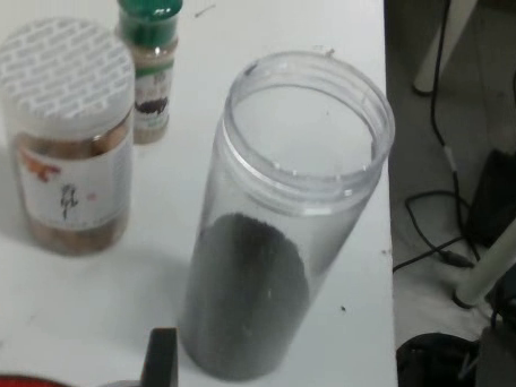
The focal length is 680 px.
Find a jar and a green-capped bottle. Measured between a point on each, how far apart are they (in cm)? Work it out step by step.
Jar: at (63, 70), depth ≈ 31.7 cm
Green-capped bottle: at (146, 23), depth ≈ 37.4 cm
Offset in the image plane ≈ 5.3 cm
Depth offset = 37.4 - 31.7 = 5.7 cm
Total distance = √(offset in the image plane² + depth offset²) = √(5.3² + 5.7²) = 7.8 cm
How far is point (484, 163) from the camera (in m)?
1.20
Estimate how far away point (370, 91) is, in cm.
25.3
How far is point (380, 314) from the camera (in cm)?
41.0
